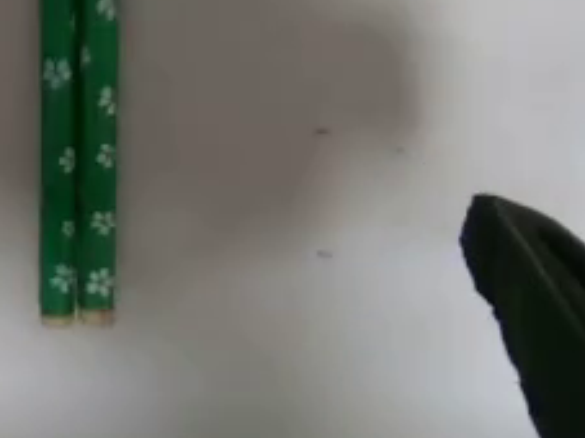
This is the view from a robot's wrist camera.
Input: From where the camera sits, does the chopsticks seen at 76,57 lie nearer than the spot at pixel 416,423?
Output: Yes.
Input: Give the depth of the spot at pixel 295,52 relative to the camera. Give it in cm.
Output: 17.6 centimeters.
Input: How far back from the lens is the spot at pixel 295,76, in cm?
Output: 17.7 centimeters.
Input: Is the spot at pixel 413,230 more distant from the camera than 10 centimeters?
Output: Yes.
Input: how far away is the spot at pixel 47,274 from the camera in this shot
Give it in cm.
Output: 16.9 centimeters.
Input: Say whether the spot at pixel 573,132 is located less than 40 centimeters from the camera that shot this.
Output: Yes.
